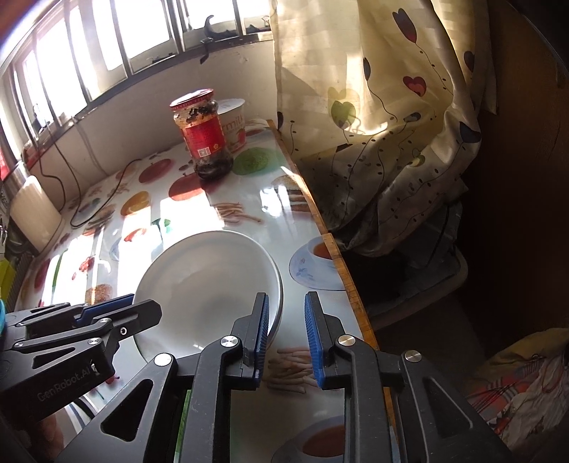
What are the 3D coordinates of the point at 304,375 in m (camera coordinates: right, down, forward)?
(0.015, 0.099, 0.140)

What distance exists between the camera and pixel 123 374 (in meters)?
0.144

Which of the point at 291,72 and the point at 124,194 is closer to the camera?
the point at 291,72

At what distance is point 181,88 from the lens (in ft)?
1.222

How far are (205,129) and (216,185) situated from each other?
0.284 ft

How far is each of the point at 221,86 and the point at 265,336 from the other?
20.67 inches

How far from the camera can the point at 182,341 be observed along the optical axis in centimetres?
13.9

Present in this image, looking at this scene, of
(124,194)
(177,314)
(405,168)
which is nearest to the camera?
(177,314)

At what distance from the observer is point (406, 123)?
0.307 m

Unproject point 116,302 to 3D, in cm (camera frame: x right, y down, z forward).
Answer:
(-12.4, 4.5, 12.2)

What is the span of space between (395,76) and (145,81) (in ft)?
1.781

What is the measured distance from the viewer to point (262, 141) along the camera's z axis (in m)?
0.383

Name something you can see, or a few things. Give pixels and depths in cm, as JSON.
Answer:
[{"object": "heart-patterned curtain", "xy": [373, 107], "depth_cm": 30.1}, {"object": "white cup", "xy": [235, 125], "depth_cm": 33.4}]

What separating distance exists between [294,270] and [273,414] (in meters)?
0.126

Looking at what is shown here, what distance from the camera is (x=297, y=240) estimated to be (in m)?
0.220

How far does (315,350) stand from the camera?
0.079m

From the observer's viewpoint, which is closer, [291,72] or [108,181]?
[291,72]

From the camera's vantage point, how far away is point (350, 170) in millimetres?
370
